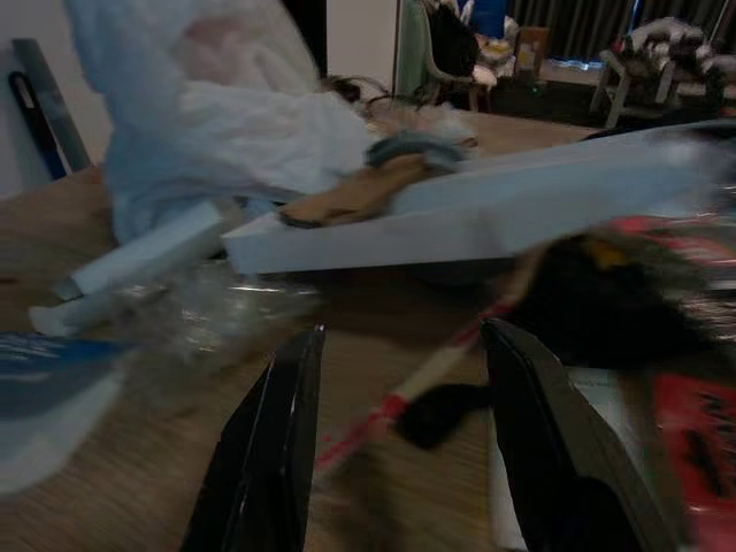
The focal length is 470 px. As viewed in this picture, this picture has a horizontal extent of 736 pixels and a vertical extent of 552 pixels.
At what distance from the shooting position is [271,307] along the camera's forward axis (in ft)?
0.677

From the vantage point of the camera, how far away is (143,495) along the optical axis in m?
0.142

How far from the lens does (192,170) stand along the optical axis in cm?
24.1

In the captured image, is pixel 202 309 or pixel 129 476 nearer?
pixel 129 476

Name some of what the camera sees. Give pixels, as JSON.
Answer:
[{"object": "box", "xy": [460, 212]}]

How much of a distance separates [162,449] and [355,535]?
73 millimetres

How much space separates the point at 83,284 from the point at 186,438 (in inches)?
4.01

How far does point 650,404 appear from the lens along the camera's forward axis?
16.4cm

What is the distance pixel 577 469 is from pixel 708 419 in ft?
0.416

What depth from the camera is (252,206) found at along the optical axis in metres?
0.250

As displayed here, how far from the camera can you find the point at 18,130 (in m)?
0.652

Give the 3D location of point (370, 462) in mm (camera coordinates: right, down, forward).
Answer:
(0, 61, 146)

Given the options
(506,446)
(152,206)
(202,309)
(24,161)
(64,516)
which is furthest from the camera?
(24,161)

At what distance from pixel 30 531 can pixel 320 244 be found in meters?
0.129

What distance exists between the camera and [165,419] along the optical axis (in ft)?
0.538

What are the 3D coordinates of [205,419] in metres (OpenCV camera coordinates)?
(-0.058, 0.053, 0.164)

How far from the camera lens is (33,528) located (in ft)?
0.435

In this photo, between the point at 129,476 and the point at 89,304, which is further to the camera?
the point at 89,304
